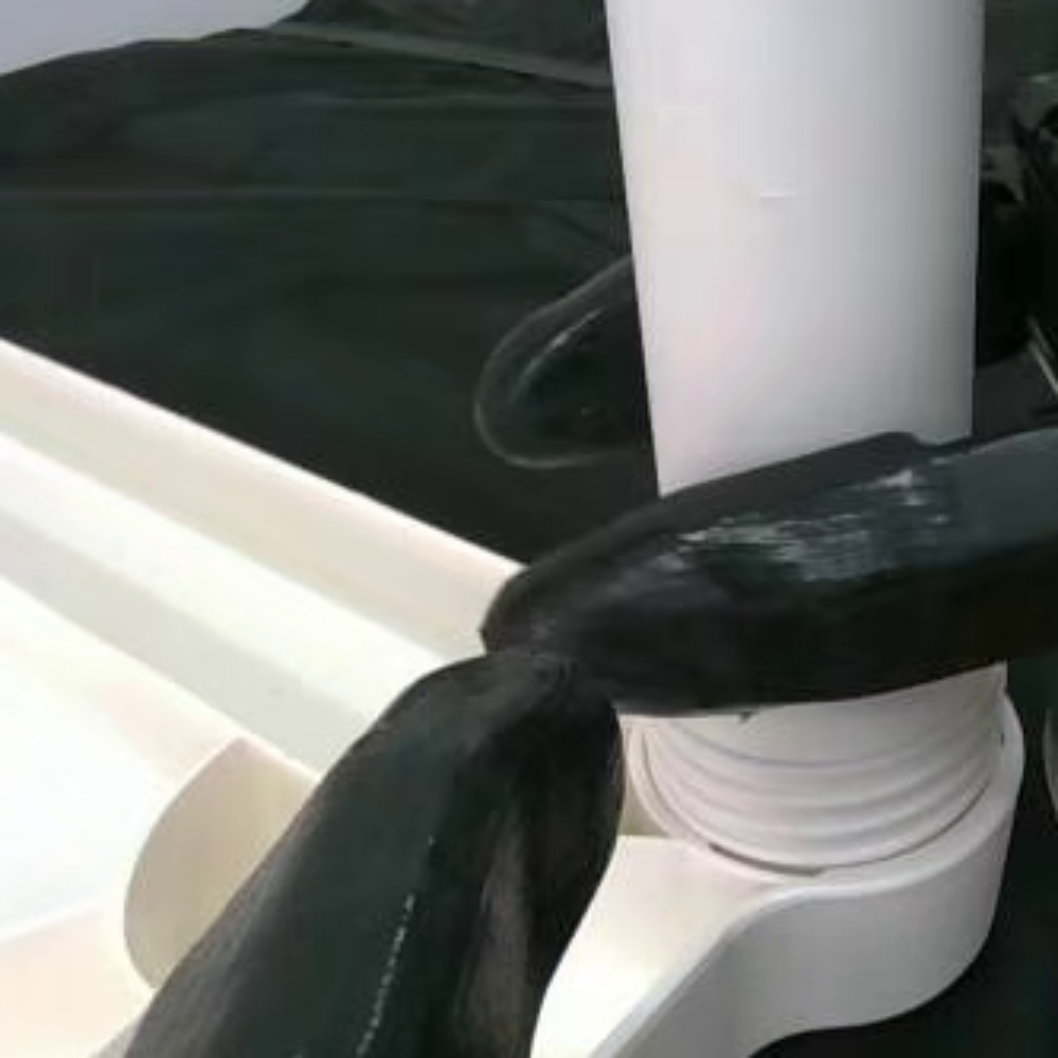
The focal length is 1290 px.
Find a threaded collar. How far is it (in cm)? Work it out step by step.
Pixel: (821, 779)
Endpoints: (644, 808), (996, 757)
Size in the image = √((996 − 644)² + (808 − 757)²) = 356 px
Physical size ≈ 4.9 cm
Distance from the camera = focal length × physical size ÷ size in the image = 1290 × 4.9 ÷ 356 = 17.8 cm
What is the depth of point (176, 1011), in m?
0.06
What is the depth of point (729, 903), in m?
0.17
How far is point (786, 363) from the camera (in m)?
0.14
